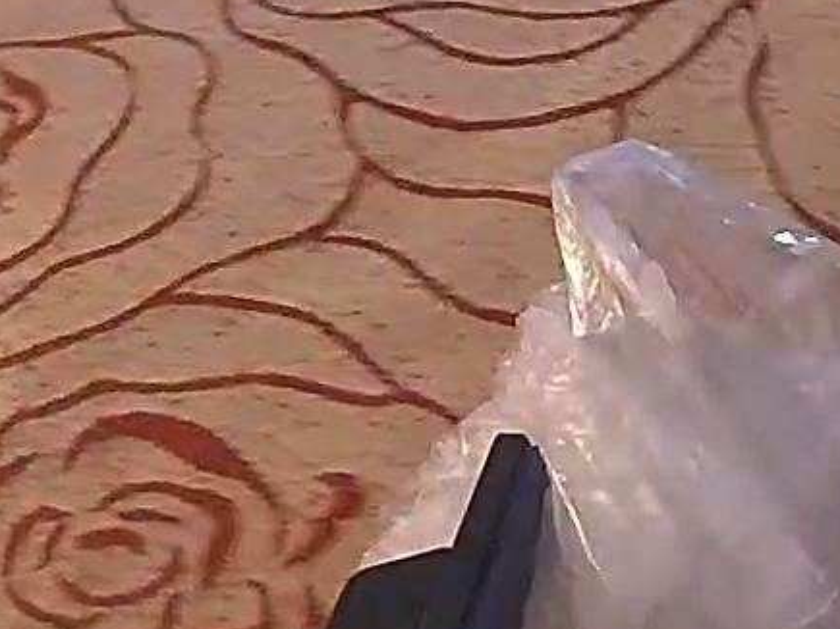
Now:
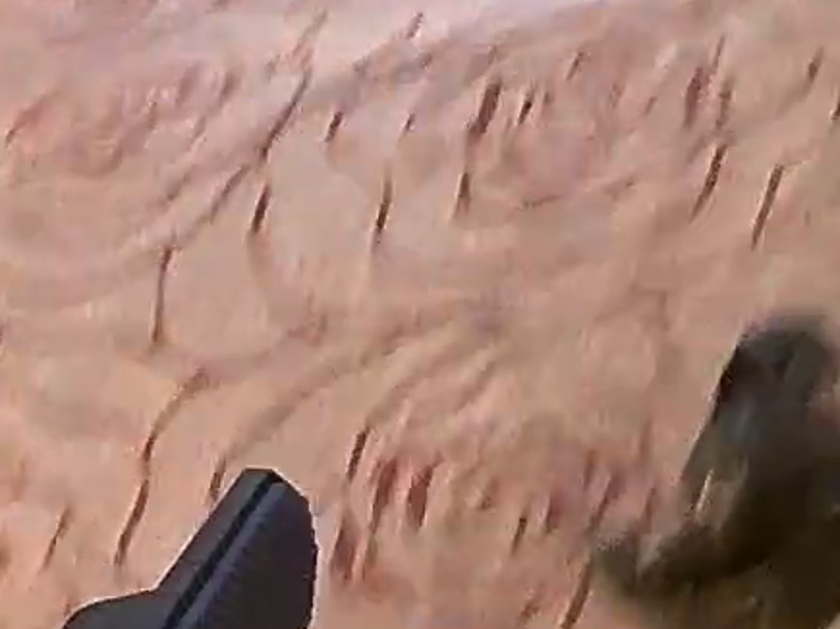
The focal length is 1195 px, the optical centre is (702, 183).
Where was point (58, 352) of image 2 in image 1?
[459, 201]
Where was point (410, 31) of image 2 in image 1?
out of view
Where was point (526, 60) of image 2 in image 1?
out of view
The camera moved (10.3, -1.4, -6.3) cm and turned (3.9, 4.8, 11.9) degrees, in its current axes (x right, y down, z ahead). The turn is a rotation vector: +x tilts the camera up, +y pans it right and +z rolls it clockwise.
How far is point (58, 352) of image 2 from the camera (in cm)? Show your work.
Match in image 1: (459, 201)
Lens distortion: too large to triangulate
Estimated depth ≈ 26.1 cm
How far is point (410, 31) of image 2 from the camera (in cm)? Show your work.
Match in image 1: out of view, so can't triangulate
Estimated depth ≈ 34.4 cm
